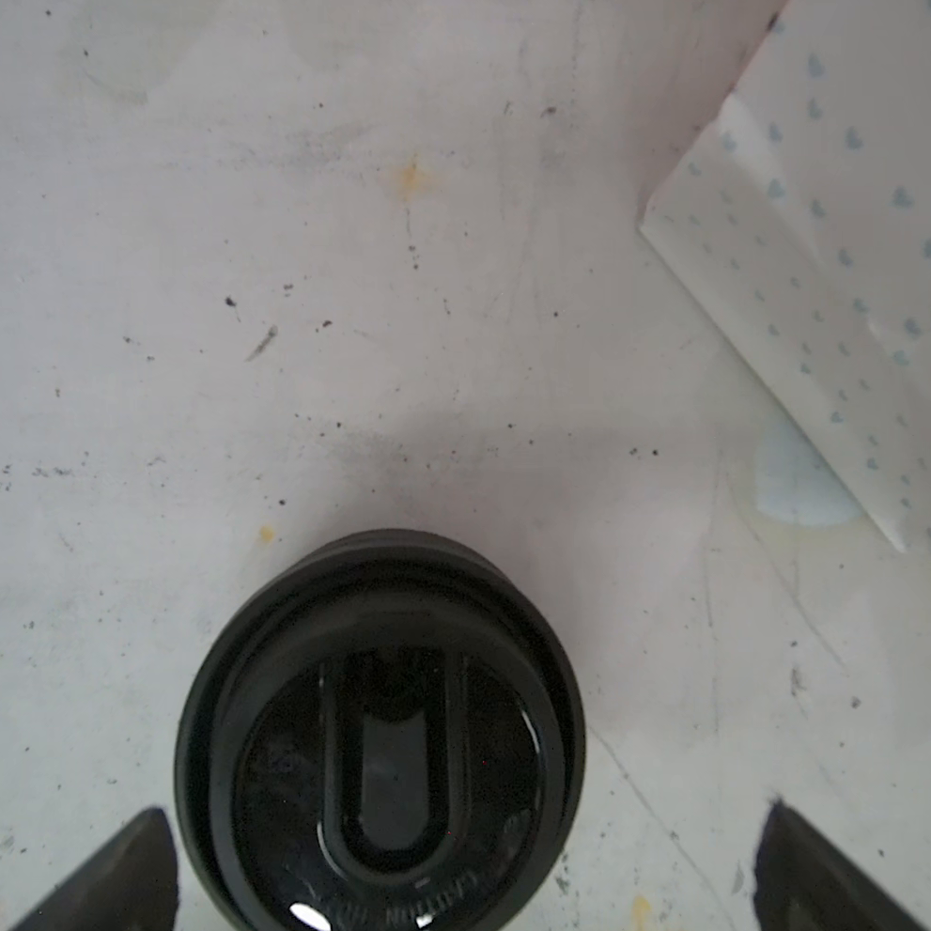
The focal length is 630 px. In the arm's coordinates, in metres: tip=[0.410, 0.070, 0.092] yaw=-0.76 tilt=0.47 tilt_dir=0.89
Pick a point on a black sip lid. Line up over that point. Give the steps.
Black sip lid: at (380, 744)
Where the gripper would land: (464, 756)
Gap right in the picture ≈ -0.016 m
Gap up in the picture ≈ 0.003 m
Picture right, in the arm's axes = (cos(yaw), sin(yaw)) = (cos(-0.76), sin(-0.76)) = (0.725, -0.689)
Picture up, in the arm's axes = (-sin(yaw), cos(yaw)) = (0.689, 0.725)
Move = gap right × picture right + gap up × picture up = -0.016 × (0.725, -0.689) + 0.003 × (0.689, 0.725) = (-0.010, 0.013) m
Goal = tip + move = (0.410, 0.070) + (-0.010, 0.013) = (0.400, 0.083) m
Distance to move = √((-0.010)² + 0.013²) = 0.016 m
Lined up to begin with (within 0.02 m)? 0.016 < 0.02, so yes
